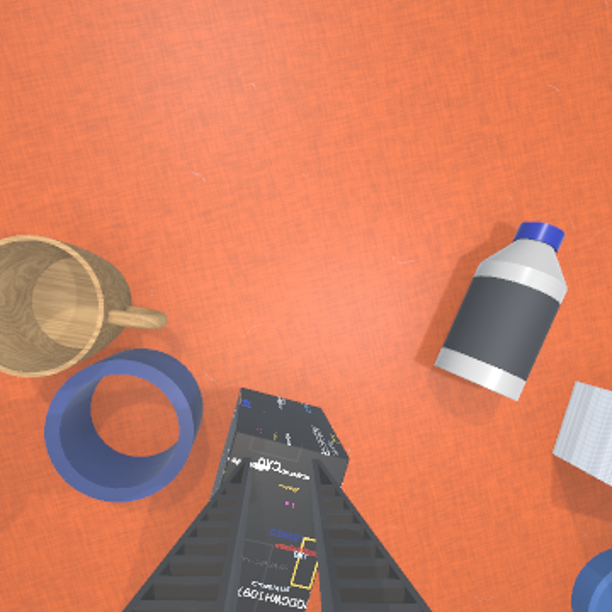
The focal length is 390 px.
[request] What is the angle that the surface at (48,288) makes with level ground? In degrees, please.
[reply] 0°
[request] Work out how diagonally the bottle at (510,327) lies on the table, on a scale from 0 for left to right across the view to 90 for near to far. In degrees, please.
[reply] 66°
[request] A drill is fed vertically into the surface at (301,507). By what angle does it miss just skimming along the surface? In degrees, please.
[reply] 90°
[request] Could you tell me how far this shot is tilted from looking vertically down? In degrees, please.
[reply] 8°
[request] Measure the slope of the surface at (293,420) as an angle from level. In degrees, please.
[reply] 90°
